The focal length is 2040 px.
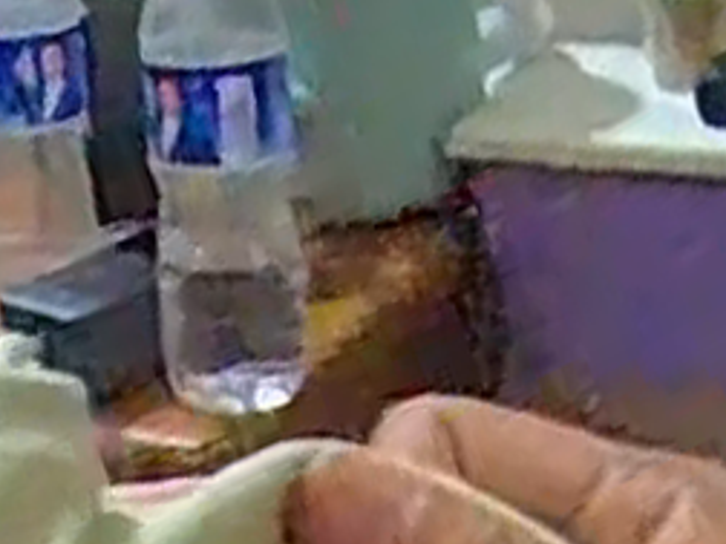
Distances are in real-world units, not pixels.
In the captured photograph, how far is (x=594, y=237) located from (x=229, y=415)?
297 millimetres

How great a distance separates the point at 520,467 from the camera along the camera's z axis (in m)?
0.285

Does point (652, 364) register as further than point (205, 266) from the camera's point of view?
Yes

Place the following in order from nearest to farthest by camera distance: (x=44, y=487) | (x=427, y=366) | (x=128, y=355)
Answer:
(x=44, y=487) → (x=128, y=355) → (x=427, y=366)

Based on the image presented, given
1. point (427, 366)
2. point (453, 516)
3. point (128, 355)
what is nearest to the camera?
point (453, 516)

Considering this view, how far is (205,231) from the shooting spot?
0.881 metres

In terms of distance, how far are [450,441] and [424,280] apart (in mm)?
726

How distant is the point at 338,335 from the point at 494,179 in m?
0.172

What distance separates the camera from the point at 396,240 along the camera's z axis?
3.341 feet

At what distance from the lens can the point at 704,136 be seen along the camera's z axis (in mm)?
1040

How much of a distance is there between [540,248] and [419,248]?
0.113m

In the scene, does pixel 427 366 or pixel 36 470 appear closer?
pixel 36 470

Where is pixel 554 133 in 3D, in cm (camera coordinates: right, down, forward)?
(10.1, -7.3, 110.0)

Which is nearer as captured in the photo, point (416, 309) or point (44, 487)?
point (44, 487)

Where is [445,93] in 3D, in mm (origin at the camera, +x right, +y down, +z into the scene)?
(40, -89, 1032)

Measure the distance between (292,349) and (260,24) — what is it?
147 millimetres

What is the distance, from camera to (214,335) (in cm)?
88.3

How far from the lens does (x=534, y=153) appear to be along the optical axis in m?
1.102

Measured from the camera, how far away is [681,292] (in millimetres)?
1069

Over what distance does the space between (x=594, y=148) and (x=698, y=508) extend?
81.5 cm

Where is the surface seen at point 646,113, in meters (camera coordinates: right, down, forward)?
(0.145, -0.081, 1.071)

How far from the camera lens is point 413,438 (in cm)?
28.7

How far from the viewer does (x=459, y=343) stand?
101.4cm
